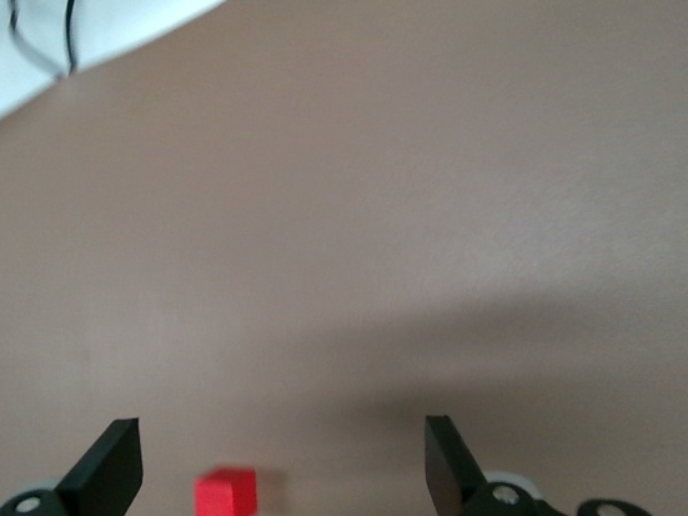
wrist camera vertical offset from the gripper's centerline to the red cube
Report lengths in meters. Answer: That's 0.149 m down, gripper frame.
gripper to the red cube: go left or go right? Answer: Left, that's it.
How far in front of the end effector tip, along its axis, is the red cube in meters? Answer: Around 0.181 m to go.
